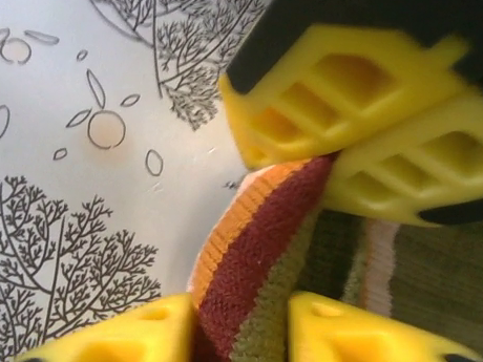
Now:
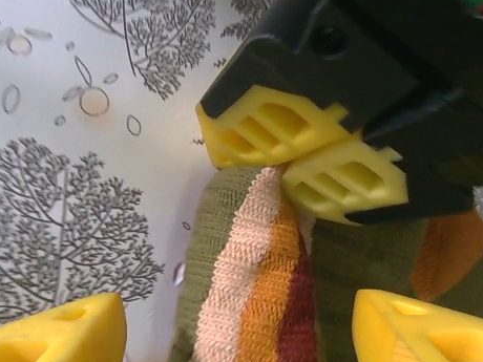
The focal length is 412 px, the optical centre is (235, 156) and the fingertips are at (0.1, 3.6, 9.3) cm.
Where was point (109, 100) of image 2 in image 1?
[126, 128]
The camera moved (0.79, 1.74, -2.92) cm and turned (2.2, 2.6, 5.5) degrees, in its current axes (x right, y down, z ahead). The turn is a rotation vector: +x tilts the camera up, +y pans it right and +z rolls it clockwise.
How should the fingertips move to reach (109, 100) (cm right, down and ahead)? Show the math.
Match in image 1: (126, 128)
Lens distortion: small
With the camera's turn undone = (126, 128) rotated by (-2.2, -2.6, -5.5) degrees = (104, 155)
Disparity in y = 155 - 100 = 55 px
Pixels from centre = 155 - 156 = -1 px
Depth = (focal length × move down - pixels from centre × move ahead) / disparity = (412 × 1.74 - (-1) × (-2.92)) / 55 = (716.88 - 2.92) / 55 = 713.96 / 55 = 13.0 cm
Right of the camera = (x - centre x) × depth / focal length = (109 - 235) × 13.0 / 412 = -4.0 cm
Down from the camera = (y - centre y) × depth / focal length = (100 - 156) × 13.0 / 412 = -1.8 cm
Offset = (right, down, depth) - fingertips = (-4.0, -1.8, 13.0) - (0.1, 3.6, 9.3) = (-4.1, -5.4, 3.7) cm
Would closing now pinch that exact spot? no
